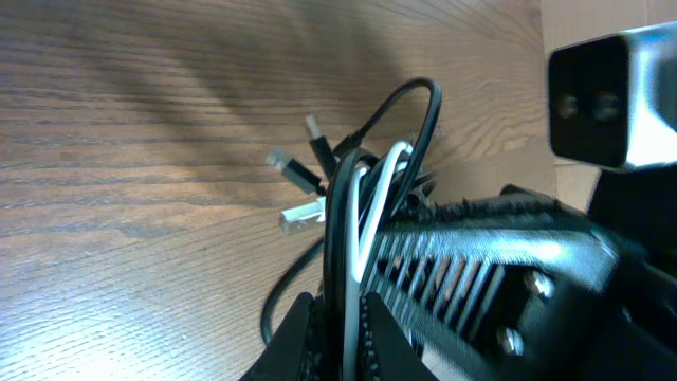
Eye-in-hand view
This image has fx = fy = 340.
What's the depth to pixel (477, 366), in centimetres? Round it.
11cm.
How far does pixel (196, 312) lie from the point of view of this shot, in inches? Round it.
10in.
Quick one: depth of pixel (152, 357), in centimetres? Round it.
22cm.
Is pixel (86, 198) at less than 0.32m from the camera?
Yes.
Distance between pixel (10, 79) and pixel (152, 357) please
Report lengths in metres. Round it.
0.18m.
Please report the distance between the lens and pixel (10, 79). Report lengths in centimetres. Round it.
18cm.
